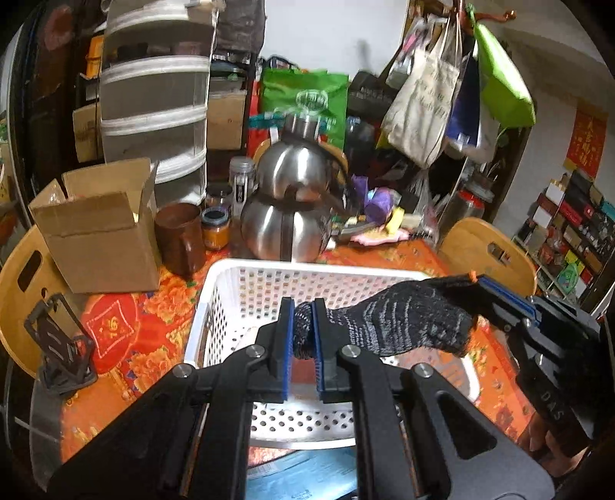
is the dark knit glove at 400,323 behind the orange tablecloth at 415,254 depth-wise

No

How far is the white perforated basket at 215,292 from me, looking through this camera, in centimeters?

26.3 centimeters

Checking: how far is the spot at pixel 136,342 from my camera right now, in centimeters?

27.8 centimeters

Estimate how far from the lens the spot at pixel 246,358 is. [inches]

3.0 inches

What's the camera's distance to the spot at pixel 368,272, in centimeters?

31.3 centimeters

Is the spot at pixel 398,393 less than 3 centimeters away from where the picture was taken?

No

